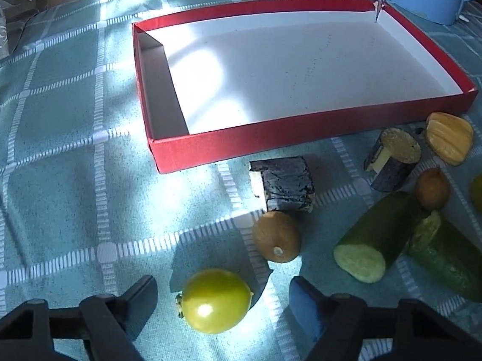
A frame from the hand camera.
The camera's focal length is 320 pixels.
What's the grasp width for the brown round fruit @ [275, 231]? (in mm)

25 millimetres

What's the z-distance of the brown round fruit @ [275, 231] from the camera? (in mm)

171 millimetres

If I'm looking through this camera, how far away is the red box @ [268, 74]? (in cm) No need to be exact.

27 centimetres

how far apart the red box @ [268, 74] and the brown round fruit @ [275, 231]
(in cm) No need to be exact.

17 centimetres

